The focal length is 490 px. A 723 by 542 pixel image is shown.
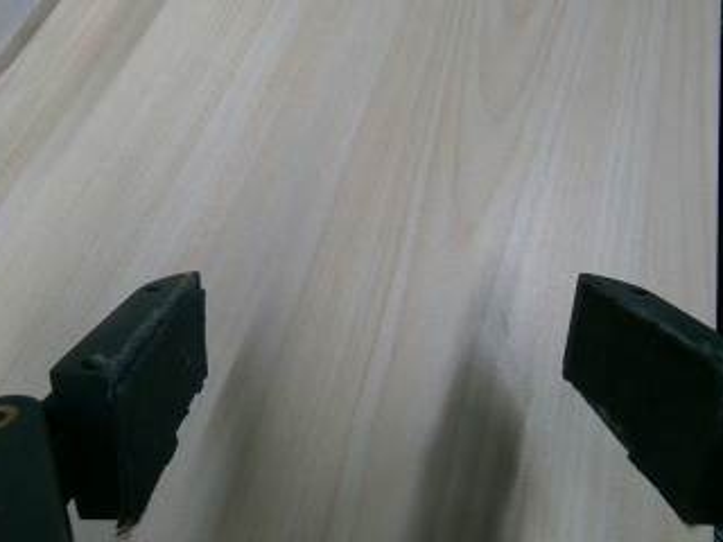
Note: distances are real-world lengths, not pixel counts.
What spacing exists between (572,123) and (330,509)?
0.427 ft

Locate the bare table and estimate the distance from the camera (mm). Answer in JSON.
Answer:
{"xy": [407, 170], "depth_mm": 141}

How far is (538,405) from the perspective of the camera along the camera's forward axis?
0.121 meters

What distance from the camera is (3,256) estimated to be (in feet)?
0.398

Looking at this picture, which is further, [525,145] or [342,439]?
[525,145]

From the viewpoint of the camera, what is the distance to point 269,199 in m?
0.134

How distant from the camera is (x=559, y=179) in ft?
0.476

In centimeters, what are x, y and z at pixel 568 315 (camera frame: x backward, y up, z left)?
(-13.0, -1.2, -5.4)

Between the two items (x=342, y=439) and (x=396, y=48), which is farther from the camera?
(x=396, y=48)

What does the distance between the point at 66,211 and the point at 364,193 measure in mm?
80

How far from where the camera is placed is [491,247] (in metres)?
0.135

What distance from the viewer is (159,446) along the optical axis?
0.076m

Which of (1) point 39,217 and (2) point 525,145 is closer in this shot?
(1) point 39,217

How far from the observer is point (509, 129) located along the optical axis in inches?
5.90

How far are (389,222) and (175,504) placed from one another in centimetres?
8.6

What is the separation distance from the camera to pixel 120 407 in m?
0.063

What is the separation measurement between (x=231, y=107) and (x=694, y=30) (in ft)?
0.524

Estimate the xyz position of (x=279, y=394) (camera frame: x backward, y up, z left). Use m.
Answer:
(-0.116, -0.029, 0.020)
